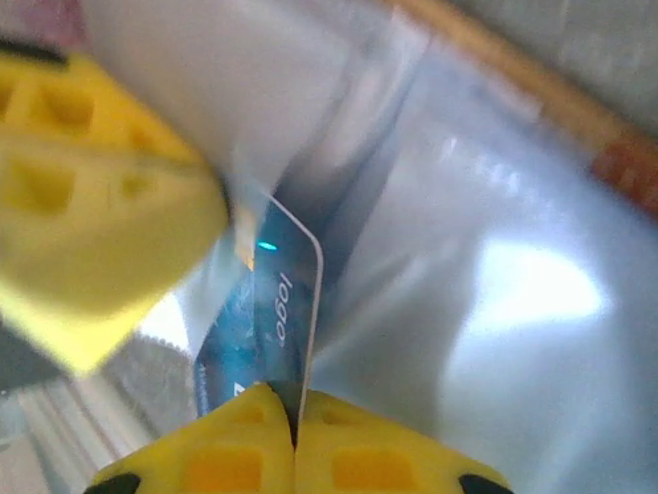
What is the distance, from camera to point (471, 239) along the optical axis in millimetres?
74

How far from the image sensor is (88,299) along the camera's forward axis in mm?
77

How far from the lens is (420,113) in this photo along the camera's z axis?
0.236ft

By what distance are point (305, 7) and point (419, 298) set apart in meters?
0.049

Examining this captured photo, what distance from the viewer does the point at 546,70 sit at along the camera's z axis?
0.209ft

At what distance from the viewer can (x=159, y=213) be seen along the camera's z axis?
8.1cm

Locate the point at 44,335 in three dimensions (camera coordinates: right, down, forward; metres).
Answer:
(-0.043, 0.014, 0.077)

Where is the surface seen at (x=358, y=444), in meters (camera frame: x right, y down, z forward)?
(0.004, 0.027, 0.073)

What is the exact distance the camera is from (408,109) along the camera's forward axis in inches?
2.86

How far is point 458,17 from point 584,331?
0.144ft

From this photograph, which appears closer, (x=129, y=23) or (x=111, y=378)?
(x=129, y=23)

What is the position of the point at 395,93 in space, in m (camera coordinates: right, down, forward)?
(0.009, -0.022, 0.073)

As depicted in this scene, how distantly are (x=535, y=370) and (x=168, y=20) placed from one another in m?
0.093

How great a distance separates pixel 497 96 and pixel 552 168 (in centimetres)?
1.1

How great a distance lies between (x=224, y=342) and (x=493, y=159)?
0.210 feet

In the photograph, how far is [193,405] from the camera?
0.147 meters

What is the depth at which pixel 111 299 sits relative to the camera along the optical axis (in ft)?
0.264

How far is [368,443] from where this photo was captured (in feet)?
0.240

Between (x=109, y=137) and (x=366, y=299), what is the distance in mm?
52

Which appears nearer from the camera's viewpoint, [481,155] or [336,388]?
[481,155]

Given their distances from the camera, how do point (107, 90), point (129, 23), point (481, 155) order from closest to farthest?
1. point (481, 155)
2. point (107, 90)
3. point (129, 23)

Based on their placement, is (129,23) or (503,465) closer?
(503,465)

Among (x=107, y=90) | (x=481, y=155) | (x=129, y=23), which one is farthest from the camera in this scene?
(x=129, y=23)
